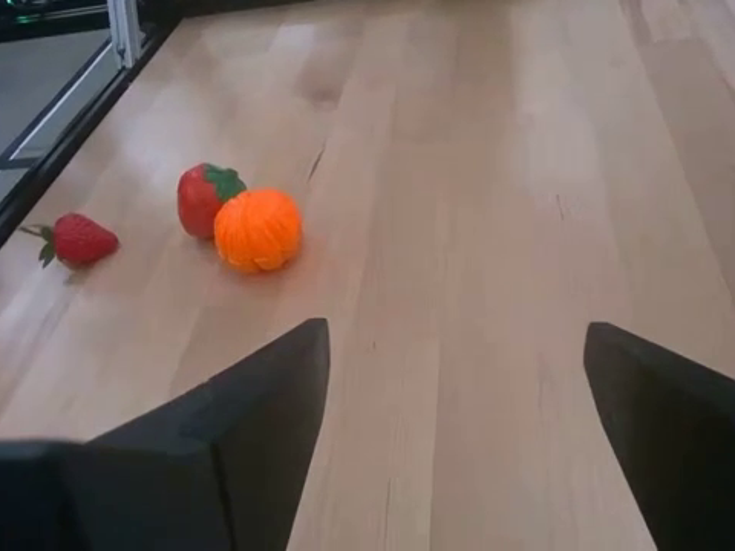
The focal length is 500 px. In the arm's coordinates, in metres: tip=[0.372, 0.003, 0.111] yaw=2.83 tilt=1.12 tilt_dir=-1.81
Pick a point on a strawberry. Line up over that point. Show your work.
Strawberry: at (80, 242)
Going straight down, the gripper lands at: (485, 528)
Gap right in the picture ≈ -0.246 m
Gap up in the picture ≈ 0.175 m
Picture right, in the arm's axes = (cos(yaw), sin(yaw)) = (cos(2.83), sin(2.83)) = (-0.952, 0.307)
Picture up, in the arm's axes = (-sin(yaw), cos(yaw)) = (-0.307, -0.952)
Move = gap right · picture right + gap up · picture up = -0.246 · (-0.952, 0.307) + 0.175 · (-0.307, -0.952) = (0.180, -0.242) m
New position = tip + move = (0.372, 0.003) + (0.180, -0.242) = (0.552, -0.239) m
Distance to move = √(0.180² + (-0.242)²) = 0.302 m
Lined up before moving (within 0.02 m)? 0.302 ≥ 0.02, so no
